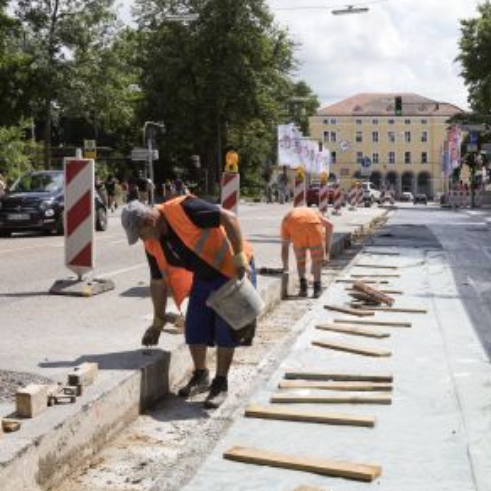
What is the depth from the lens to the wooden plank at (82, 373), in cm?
510.2
